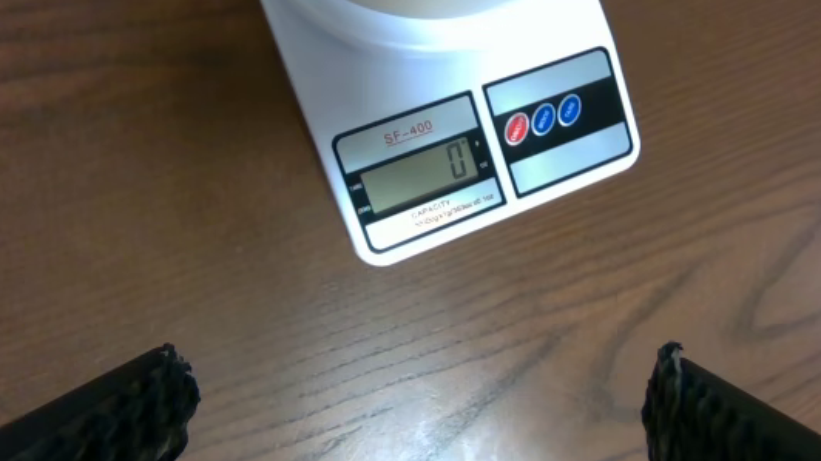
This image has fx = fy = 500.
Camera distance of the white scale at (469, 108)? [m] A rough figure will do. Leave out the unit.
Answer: 0.23
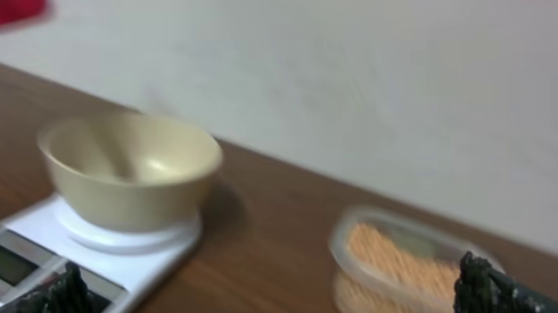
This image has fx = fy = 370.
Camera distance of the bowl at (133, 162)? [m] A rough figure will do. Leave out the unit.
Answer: 0.43
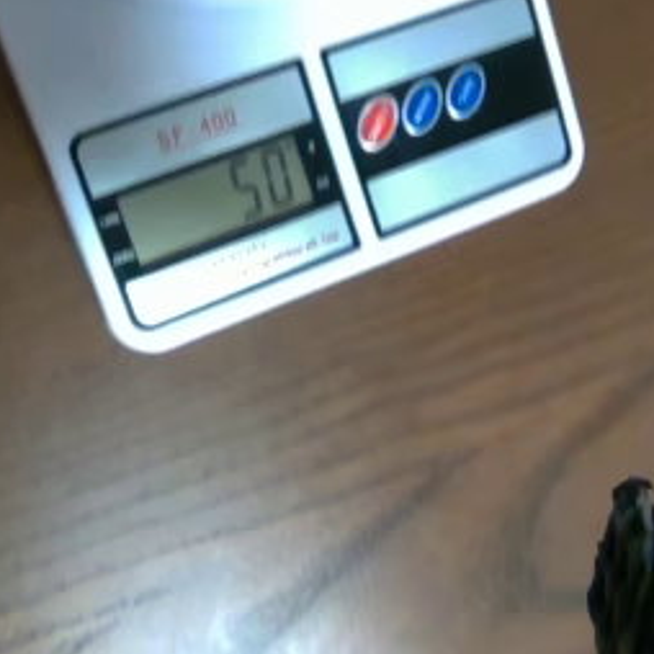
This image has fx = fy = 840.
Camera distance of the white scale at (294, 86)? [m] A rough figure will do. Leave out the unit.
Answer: 0.23
